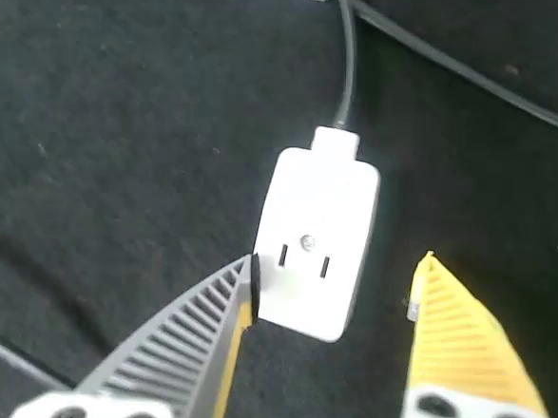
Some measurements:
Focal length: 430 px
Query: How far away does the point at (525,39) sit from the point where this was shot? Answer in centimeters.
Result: It's about 12.6 cm away.
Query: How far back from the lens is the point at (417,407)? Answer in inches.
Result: The camera is 2.8 in from the point at (417,407).
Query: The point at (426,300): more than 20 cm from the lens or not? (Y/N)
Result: N
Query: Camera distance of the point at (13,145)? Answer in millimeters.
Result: Roughly 138 mm from the viewpoint.
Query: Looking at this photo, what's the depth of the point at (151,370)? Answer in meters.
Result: Depth: 0.085 m.
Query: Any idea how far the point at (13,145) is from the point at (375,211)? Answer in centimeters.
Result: approx 11.6 cm
